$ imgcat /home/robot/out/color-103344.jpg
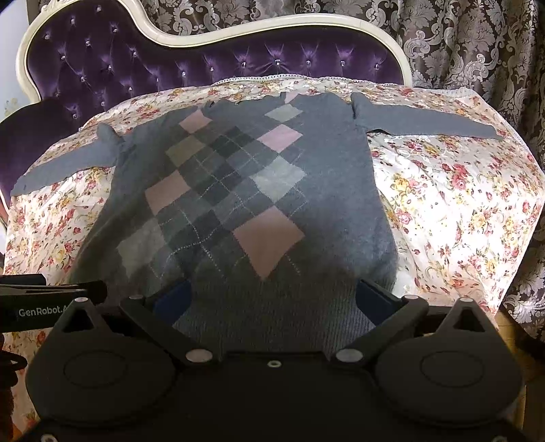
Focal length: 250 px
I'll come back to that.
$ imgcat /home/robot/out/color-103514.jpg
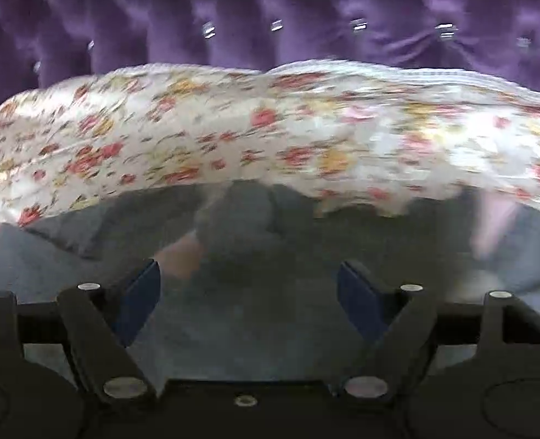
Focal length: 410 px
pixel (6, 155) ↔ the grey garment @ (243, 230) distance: 0.322 metres
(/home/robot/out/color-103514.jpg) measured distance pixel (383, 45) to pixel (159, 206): 0.282 metres
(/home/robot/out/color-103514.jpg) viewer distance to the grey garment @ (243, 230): 0.249 metres
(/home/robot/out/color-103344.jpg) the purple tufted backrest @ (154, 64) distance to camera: 0.603 metres
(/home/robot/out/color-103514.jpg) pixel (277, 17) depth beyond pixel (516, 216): 0.199 metres
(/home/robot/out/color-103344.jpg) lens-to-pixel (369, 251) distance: 0.203 metres
